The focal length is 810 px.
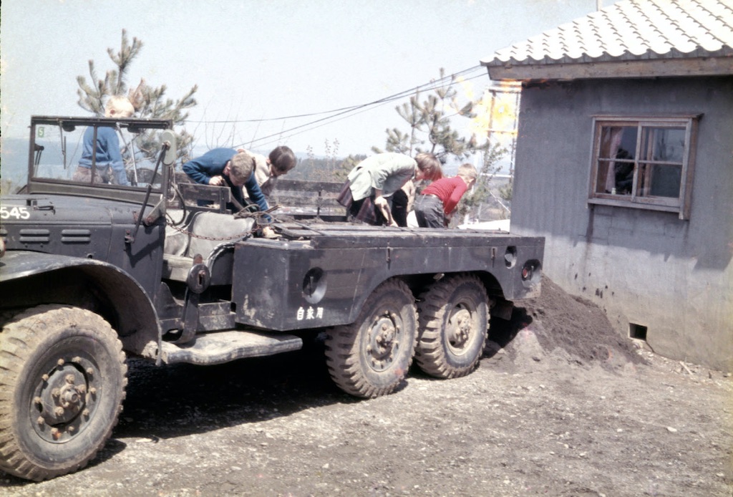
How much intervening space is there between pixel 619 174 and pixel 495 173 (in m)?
15.8

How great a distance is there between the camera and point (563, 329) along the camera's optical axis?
8.45m

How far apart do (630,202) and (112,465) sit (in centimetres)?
651

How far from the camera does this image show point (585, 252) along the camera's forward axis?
31.1ft

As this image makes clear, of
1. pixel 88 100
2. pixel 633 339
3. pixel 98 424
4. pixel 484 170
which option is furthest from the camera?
pixel 484 170

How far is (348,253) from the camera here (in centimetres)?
576

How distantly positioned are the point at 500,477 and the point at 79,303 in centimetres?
272

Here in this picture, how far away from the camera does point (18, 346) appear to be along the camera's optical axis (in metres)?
4.03

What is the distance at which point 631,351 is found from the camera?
28.1ft

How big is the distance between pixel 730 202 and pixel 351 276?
4.50 m

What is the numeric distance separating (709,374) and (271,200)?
484 cm

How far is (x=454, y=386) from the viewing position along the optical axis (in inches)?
277

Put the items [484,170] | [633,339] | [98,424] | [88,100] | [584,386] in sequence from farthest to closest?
[484,170], [88,100], [633,339], [584,386], [98,424]

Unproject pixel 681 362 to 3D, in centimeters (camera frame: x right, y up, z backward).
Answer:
(338, -122, -866)

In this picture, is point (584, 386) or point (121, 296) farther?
point (584, 386)

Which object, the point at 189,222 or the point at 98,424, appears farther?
the point at 189,222

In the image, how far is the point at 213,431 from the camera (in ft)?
17.2

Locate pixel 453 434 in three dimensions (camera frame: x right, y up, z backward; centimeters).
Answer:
(61, -130, -565)

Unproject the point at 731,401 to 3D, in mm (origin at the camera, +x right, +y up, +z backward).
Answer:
(3326, -1391, -7340)

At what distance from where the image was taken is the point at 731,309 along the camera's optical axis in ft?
26.9

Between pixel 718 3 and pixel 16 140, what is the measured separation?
25.9 ft

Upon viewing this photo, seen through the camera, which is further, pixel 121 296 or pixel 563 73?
pixel 563 73

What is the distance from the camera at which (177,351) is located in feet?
16.1
